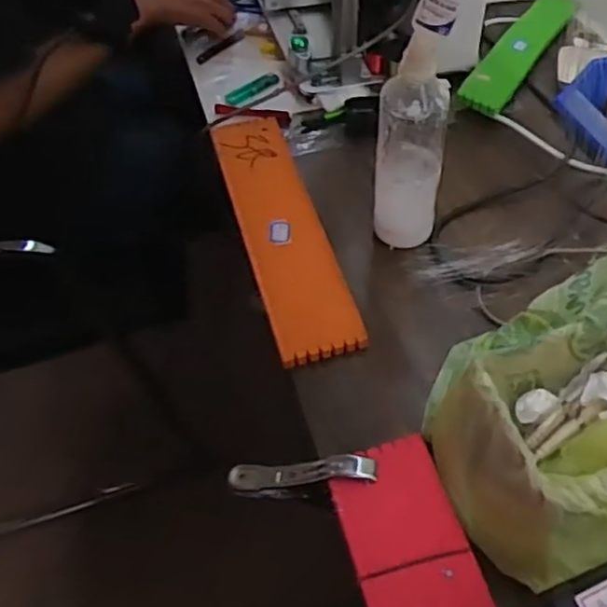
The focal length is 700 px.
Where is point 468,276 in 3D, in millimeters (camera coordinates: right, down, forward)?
(167, -27, 693)

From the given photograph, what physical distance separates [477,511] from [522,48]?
65.2 cm

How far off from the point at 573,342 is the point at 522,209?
0.244 metres

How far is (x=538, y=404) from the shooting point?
0.532 m

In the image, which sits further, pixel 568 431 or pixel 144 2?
pixel 144 2

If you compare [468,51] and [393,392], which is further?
[468,51]

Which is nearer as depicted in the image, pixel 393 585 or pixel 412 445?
pixel 393 585

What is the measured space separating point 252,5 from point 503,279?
603 mm

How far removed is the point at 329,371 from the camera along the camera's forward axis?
63.3cm

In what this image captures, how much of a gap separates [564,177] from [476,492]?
398mm

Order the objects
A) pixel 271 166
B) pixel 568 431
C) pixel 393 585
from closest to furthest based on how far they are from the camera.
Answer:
pixel 393 585 < pixel 568 431 < pixel 271 166

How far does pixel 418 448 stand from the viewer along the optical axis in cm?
54.9

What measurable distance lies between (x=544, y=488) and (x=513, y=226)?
0.337 m

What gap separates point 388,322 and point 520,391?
162 mm

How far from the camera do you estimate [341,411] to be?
2.102 feet

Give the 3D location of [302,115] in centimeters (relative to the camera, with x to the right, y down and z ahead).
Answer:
(-0.1, -23.9, 87.6)

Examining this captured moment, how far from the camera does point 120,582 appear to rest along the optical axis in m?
1.330

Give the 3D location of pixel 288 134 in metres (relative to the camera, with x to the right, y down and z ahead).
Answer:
(-0.018, -0.203, 0.836)

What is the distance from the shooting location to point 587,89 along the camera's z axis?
801mm

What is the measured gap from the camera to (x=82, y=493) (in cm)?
153.0

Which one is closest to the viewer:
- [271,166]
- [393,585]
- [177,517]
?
[393,585]

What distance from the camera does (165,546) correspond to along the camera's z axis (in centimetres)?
133.8

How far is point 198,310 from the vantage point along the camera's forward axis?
130.5cm
